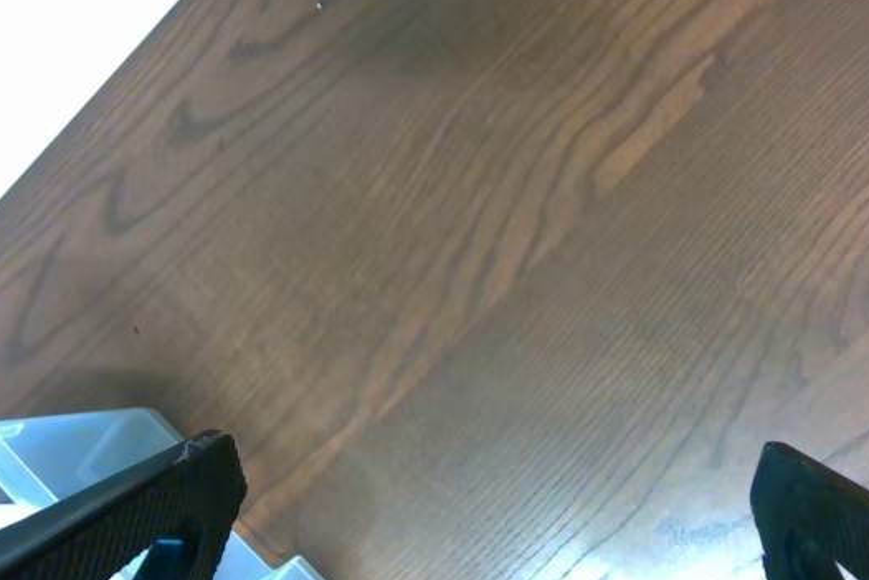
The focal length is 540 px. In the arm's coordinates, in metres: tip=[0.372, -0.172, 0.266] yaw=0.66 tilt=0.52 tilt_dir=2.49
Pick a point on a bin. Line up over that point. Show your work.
Bin: at (48, 453)
Where the gripper would land: (550, 367)
Gap right in the image ≈ -0.281 m
Gap up in the image ≈ -0.046 m
Image right, in the arm's axes = (cos(yaw), sin(yaw)) = (cos(0.66), sin(0.66)) = (0.790, 0.613)
Image up, in the arm's axes = (-sin(yaw), cos(yaw)) = (-0.613, 0.790)
Move = gap right · image right + gap up · image up = -0.281 · (0.790, 0.613) + (-0.046) · (-0.613, 0.790) = (-0.194, -0.209) m
Target = tip + move = (0.372, -0.172) + (-0.194, -0.209) = (0.178, -0.381) m
Length of the move = √((-0.194)² + (-0.209)²) = 0.285 m
Lined up to begin with (within 0.02 m)? 0.285 ≥ 0.02, so no
